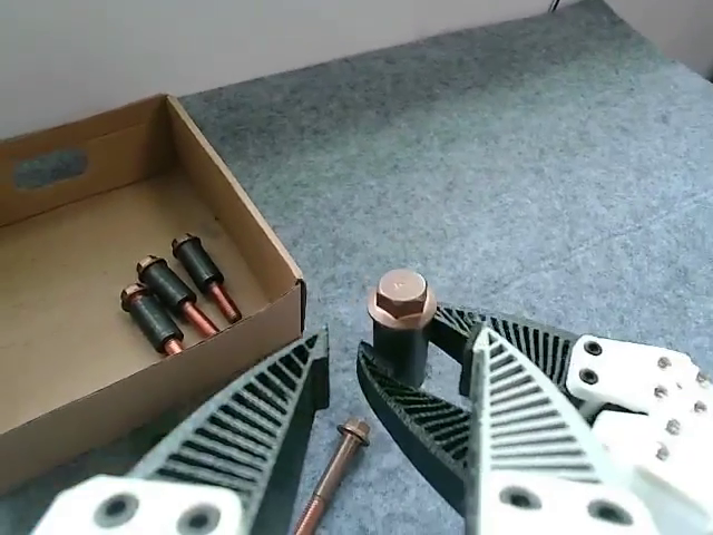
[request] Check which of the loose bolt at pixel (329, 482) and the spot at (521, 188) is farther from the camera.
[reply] The spot at (521, 188)
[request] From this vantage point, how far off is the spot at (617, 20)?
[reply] 61.6 centimeters
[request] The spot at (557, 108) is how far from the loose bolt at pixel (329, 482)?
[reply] 40.7 centimeters
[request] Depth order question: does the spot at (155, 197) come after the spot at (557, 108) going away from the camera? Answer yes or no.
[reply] No
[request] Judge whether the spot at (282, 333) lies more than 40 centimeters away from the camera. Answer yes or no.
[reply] No
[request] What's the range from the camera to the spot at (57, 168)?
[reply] 33.0 centimeters
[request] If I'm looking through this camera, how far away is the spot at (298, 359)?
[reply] 11.4 centimeters
